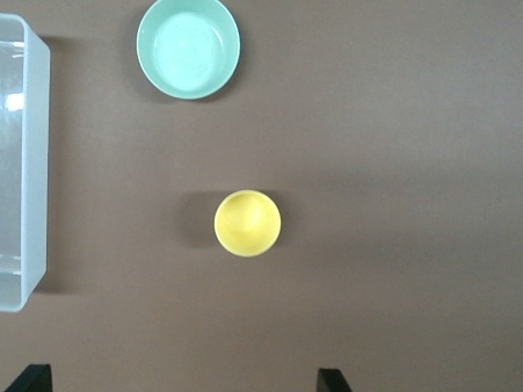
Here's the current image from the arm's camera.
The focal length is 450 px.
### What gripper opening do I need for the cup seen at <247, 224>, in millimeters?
86 mm

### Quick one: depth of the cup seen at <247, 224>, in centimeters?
60.3 cm

